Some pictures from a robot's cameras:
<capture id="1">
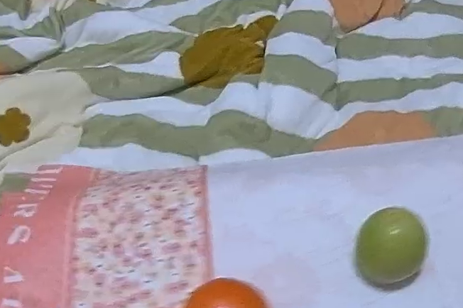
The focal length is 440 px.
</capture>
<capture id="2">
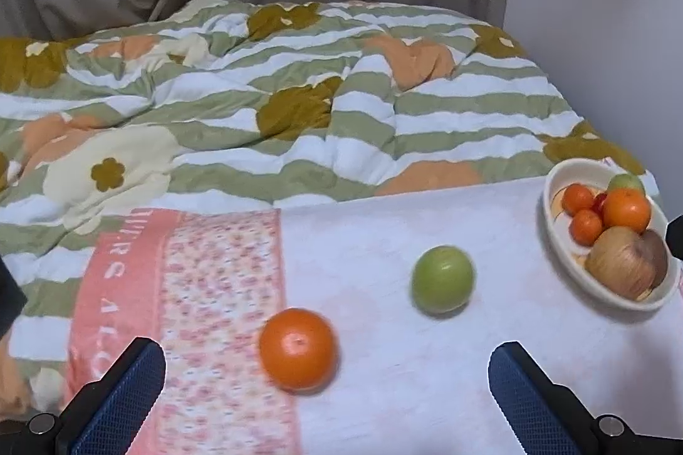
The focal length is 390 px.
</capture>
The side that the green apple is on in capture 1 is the right.
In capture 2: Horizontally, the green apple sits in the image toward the right.
